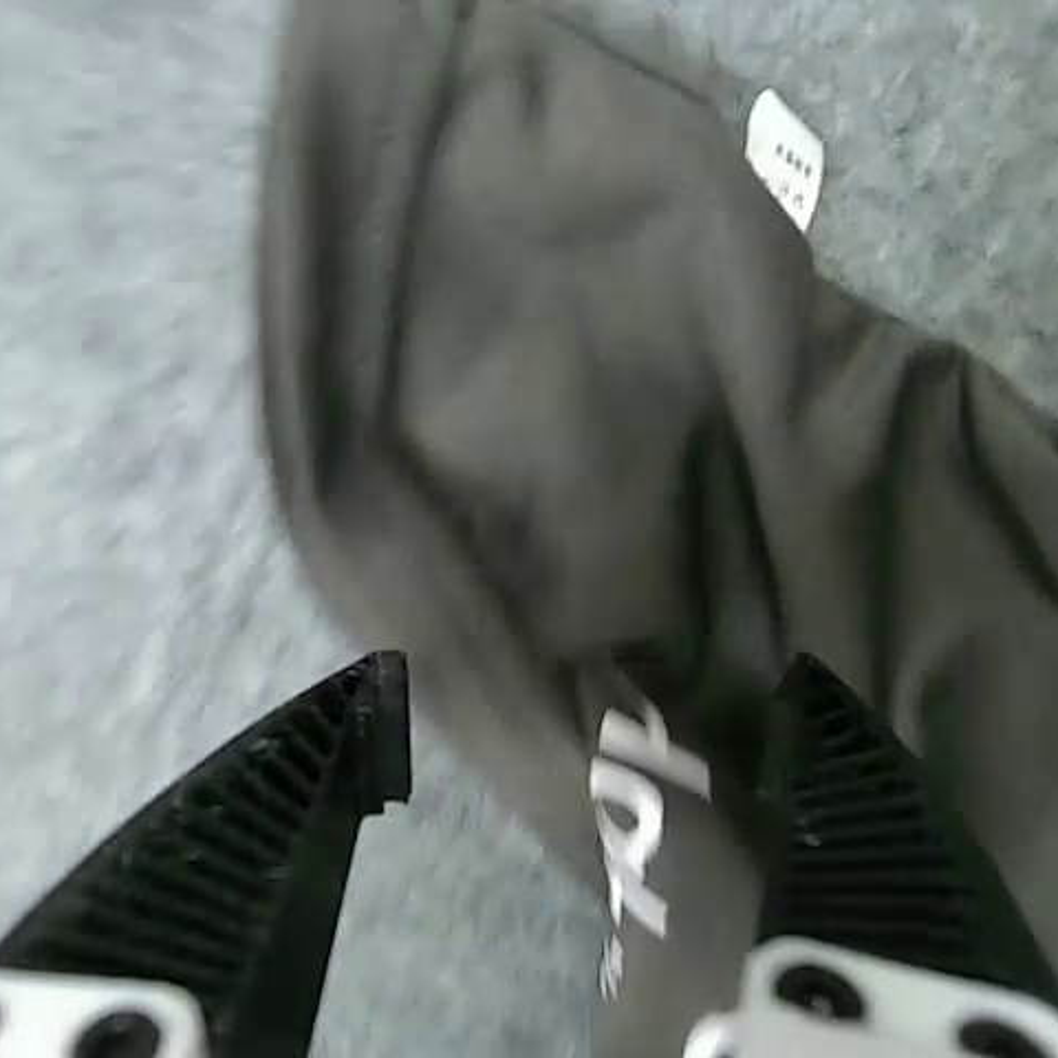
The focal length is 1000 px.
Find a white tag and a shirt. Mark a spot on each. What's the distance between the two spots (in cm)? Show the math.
White tag: at (783, 155), depth ≈ 13.4 cm
Shirt: at (646, 441), depth ≈ 13.9 cm
Gap in the image plane ≈ 4.1 cm
Depth gap = 13.9 - 13.4 = 0.5 cm
Total distance = sqrt(gap in the image plane^2 + depth gap^2) = sqrt(4.1^2 + 0.5^2) = 4.1 cm
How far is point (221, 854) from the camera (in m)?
0.093
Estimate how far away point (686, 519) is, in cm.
14.3
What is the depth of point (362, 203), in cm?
12.9
